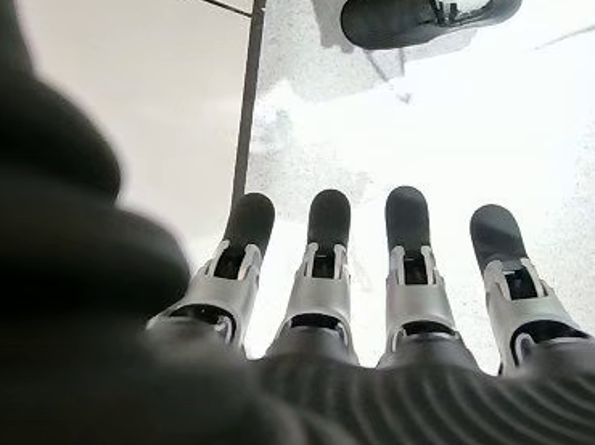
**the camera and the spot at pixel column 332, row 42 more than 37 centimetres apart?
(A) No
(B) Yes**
B

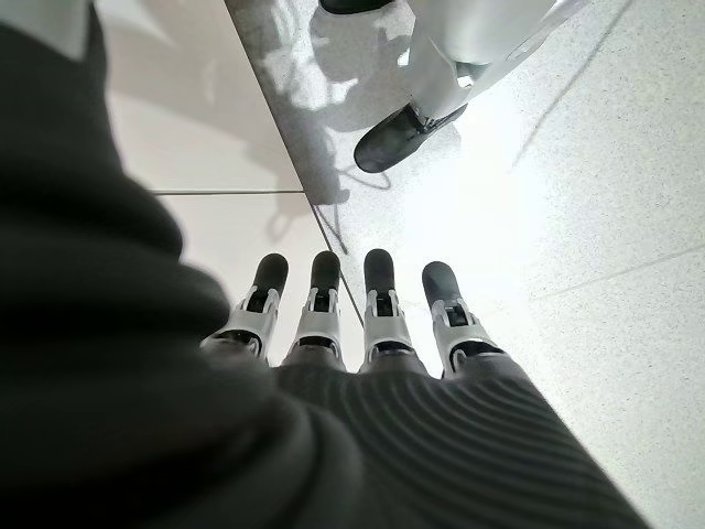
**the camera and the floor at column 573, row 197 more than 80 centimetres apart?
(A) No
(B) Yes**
A

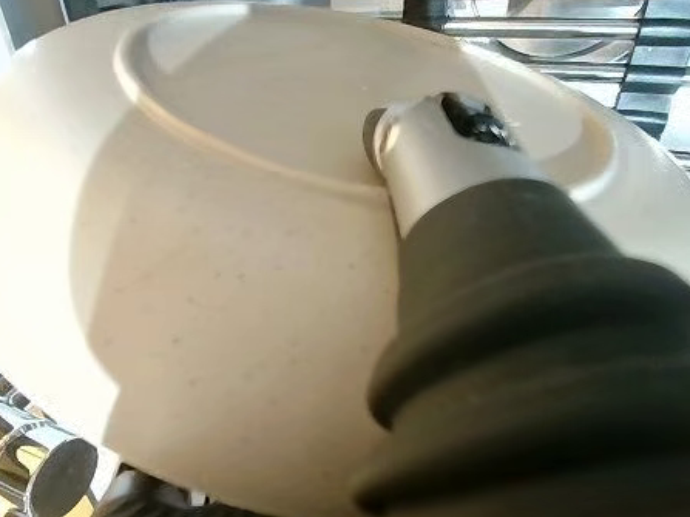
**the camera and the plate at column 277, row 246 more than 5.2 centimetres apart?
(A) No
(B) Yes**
B

